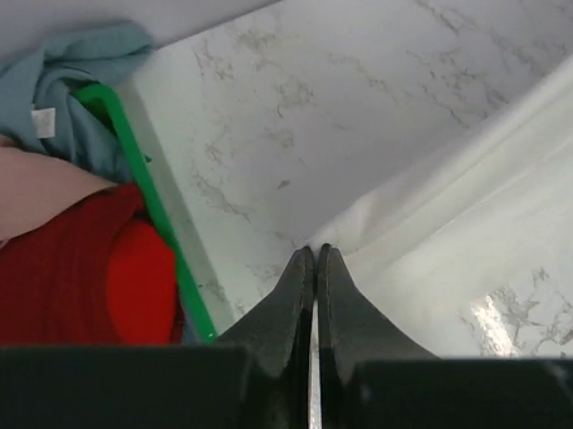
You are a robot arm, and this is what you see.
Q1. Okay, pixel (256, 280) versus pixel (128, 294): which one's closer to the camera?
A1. pixel (128, 294)

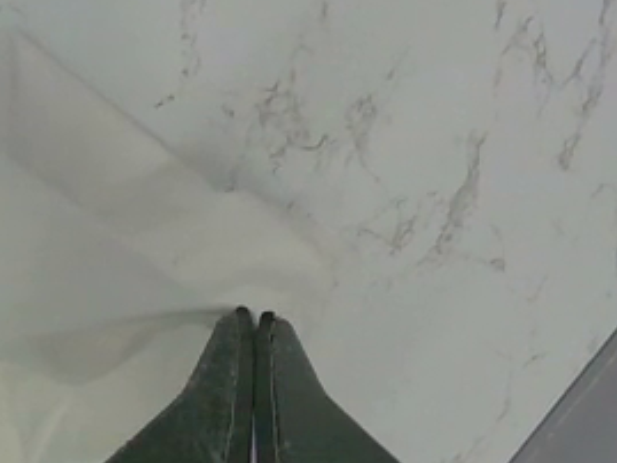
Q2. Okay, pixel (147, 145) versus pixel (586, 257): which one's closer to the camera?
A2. pixel (147, 145)

